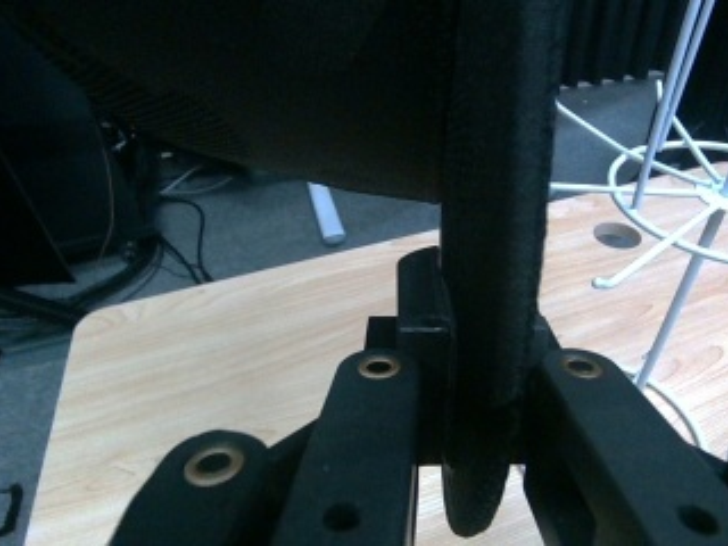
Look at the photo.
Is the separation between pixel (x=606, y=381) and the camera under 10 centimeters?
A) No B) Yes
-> B) Yes
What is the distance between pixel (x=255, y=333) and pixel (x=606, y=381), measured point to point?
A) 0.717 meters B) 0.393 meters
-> B) 0.393 meters
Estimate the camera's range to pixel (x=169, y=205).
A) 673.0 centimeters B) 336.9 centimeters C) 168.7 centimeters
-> C) 168.7 centimeters
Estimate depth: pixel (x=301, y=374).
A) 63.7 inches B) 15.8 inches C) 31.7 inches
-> B) 15.8 inches
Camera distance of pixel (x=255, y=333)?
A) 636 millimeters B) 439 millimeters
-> B) 439 millimeters
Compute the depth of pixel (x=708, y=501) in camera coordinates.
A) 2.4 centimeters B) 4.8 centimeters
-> B) 4.8 centimeters
